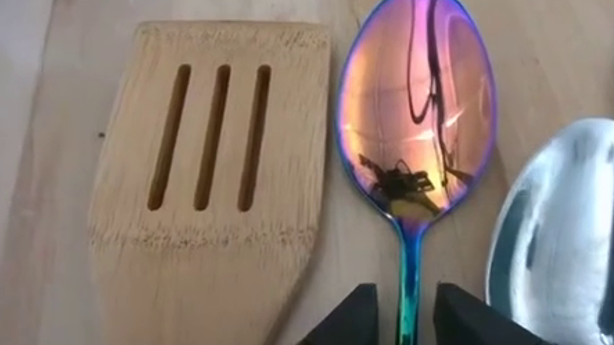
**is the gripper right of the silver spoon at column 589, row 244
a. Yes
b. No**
b

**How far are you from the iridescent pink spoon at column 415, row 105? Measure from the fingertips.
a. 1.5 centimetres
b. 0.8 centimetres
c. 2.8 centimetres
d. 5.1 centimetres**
d

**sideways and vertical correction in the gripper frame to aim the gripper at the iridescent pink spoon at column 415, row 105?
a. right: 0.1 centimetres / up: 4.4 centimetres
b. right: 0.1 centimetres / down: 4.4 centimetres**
a

